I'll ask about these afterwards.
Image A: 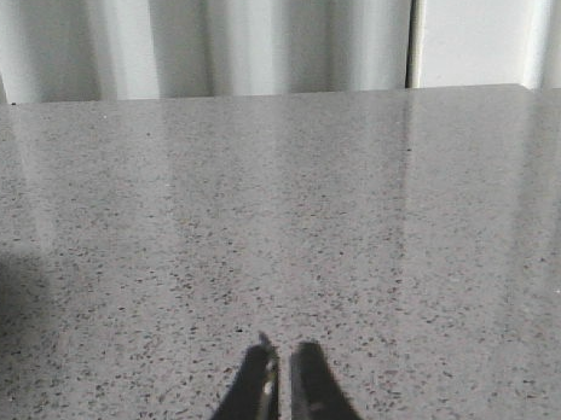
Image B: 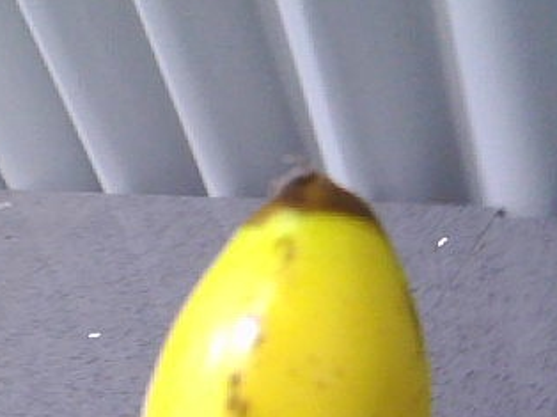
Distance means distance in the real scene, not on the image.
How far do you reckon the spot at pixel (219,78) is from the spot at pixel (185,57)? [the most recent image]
3.3cm

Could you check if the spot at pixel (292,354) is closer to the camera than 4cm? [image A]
No

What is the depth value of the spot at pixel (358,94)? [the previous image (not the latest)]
64.6cm

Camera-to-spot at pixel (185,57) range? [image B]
72.5cm

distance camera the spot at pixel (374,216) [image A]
36.7cm

